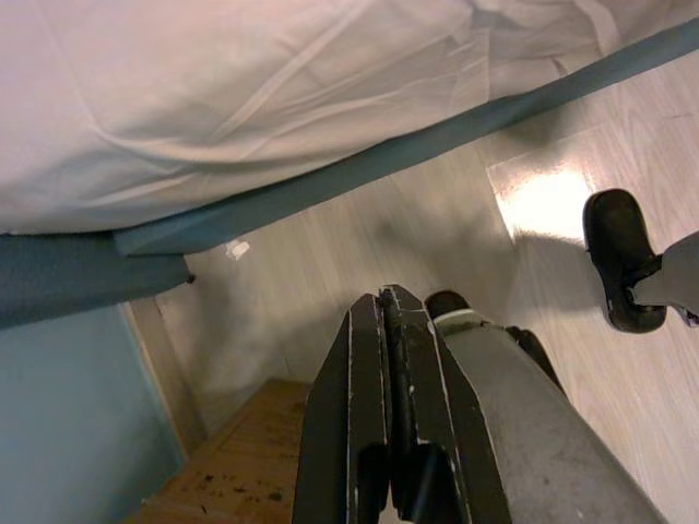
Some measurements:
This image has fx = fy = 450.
[request] 13 centimetres — is the surface at [33, 144] closer than that to the camera?
A: No
B: Yes
[reply] A
[request] What depth does the camera see the pale wood floor near [437, 218] at?
A: 65.3 centimetres
B: 20.0 centimetres
C: 36.2 centimetres
[reply] A
[request] How far does the surface at [154, 416] lie from the point of view of this shot?
A: 144.8 centimetres
B: 67.9 centimetres
[reply] B
[request] depth from camera for the surface at [89, 239]
A: 26.3 centimetres
B: 49.4 centimetres
[reply] B
[request] Can you tell how far the surface at [529, 154] is from the camera?
A: 63.0 centimetres
B: 30.3 centimetres
C: 271.9 centimetres
D: 130.8 centimetres
[reply] A
[request] the surface at [612, 293] further than 100 centimetres from cam
A: No
B: Yes
[reply] A
